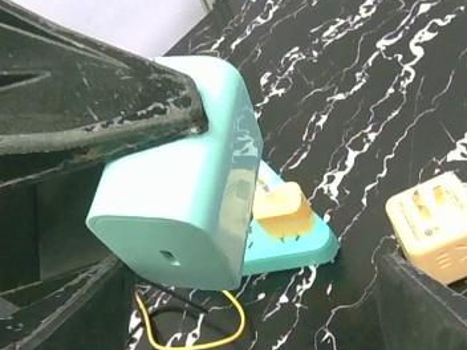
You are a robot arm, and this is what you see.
Q: Nudging the yellow plug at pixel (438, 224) sideways with fingers on its right side in the camera's view: toward the gripper or away from the gripper?
A: toward the gripper
Q: If a tag for the gripper must sit beside it facing away from the yellow plug, should it go on the gripper's left or right side?
A: left
